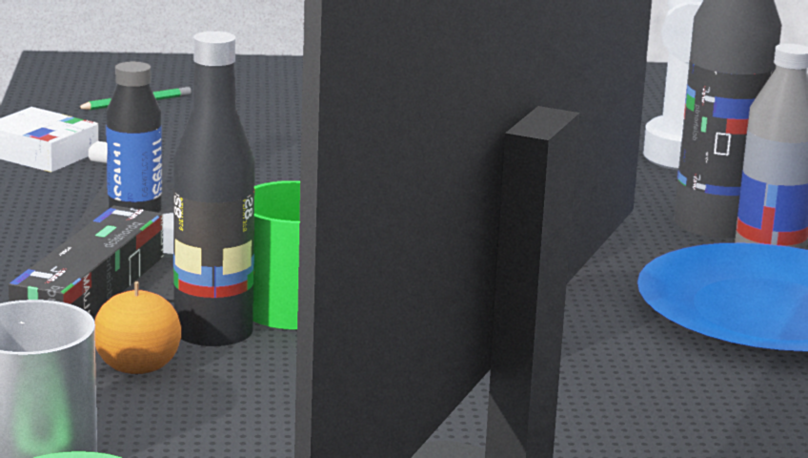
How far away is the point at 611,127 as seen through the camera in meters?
1.25

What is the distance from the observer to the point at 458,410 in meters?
1.34

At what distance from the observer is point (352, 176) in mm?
849

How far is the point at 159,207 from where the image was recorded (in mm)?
1670

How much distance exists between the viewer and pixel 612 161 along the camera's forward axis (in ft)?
4.16

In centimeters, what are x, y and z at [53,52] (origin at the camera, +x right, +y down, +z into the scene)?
(-39.0, -19.6, 211.6)

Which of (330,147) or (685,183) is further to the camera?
(685,183)

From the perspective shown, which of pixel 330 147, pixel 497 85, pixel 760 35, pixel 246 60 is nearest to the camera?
pixel 330 147

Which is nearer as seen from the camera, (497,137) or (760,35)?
(497,137)

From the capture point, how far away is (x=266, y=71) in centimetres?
208.4

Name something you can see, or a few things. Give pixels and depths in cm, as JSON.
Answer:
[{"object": "bottle", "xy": [213, 205], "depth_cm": 138.3}]

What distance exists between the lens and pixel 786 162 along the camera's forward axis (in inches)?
62.74

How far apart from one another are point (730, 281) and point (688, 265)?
0.04m

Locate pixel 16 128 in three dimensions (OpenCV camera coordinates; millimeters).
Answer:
(-363, -94, 1780)

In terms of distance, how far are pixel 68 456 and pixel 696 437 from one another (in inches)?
16.98

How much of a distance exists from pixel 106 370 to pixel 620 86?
428mm

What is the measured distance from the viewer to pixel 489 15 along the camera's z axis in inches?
38.73

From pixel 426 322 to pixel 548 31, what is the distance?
205mm
